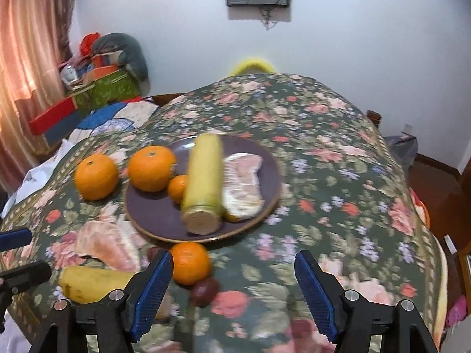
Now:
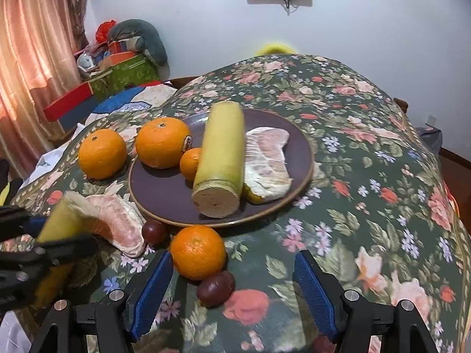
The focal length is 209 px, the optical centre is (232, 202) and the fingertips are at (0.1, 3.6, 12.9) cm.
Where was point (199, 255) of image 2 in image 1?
[189, 265]
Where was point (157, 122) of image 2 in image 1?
[148, 150]
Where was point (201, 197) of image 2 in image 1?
[189, 219]
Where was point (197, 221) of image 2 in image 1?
[186, 237]
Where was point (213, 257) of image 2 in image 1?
[200, 266]
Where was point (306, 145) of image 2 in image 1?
[277, 168]
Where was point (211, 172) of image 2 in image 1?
[196, 199]
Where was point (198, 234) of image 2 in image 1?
[188, 248]
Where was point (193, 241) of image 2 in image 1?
[185, 253]
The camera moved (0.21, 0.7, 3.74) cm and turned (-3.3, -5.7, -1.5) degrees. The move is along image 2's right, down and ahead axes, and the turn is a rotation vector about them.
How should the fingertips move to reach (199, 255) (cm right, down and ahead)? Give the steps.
Match in image 1: (189, 265)
Lens distortion: small
Without the rotation = (189, 265) rotated by (3.3, 5.7, 1.5) degrees = (209, 250)
Shift in x = 209 - 199 = 10 px
Pixels from centre = 209 - 232 = -23 px
Depth = (focal length * move right - pixels from centre * move ahead) / shift = (209 * 0.21 - (-23) * 3.74) / 10 = (43.89 - (-86.02)) / 10 = 129.91 / 10 = 13.0 cm
Right of the camera = (x - centre x) * depth / focal length = (199 - 232) * 13.0 / 209 = -2.1 cm
Down from the camera = (y - centre y) * depth / focal length = (255 - 202) * 13.0 / 209 = 3.3 cm
From the fingertips = (right, down, depth) - fingertips = (-2.1, 3.3, 13.0) - (0.1, 3.6, 12.9) = (-2.2, -0.3, 0.1) cm
Would the fingertips close on that exact spot? maybe
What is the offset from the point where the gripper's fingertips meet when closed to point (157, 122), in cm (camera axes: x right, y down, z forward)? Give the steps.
Match in image 1: (148, 150)
Lens distortion: too large to triangulate
Depth ≈ 20.1 cm
Right of the camera ≈ -7.9 cm
Down from the camera ≈ -8.5 cm
From the fingertips = (right, down, depth) - fingertips = (-7.9, -8.5, 20.1) - (0.1, 3.6, 12.9) = (-8.0, -12.1, 7.2) cm
Would the fingertips close on that exact spot? no
